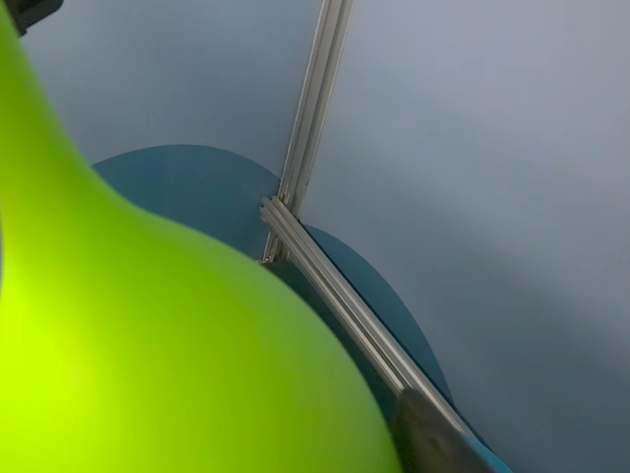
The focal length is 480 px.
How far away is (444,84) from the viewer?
24.52 inches

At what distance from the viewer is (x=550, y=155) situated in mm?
545

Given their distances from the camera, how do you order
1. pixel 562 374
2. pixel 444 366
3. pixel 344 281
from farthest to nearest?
pixel 344 281, pixel 444 366, pixel 562 374

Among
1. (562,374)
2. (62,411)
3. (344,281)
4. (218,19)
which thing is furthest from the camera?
(344,281)

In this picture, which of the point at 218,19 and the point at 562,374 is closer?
the point at 562,374

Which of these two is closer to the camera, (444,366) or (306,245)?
(444,366)

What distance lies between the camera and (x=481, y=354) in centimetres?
64.8

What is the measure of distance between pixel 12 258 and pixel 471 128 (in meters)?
0.601

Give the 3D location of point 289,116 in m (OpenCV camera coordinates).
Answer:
(-0.044, -0.192, 0.817)

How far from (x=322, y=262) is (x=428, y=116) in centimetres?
28.1

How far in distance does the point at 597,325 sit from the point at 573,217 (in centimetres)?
9.2

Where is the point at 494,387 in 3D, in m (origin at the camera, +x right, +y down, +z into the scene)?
(0.184, 0.147, 0.643)

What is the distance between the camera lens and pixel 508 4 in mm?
545

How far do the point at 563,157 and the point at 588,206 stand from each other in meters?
0.047

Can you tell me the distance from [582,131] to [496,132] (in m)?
0.084

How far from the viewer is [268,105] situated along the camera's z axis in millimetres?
782

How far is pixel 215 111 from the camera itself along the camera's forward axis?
0.735 metres

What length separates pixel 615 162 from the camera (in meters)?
0.502

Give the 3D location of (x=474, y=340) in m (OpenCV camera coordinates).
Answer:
(0.170, 0.103, 0.652)

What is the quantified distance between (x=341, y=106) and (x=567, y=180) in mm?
335

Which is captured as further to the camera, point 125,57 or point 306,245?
point 306,245

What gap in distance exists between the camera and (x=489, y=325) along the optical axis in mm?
633

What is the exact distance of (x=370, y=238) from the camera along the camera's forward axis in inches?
30.29
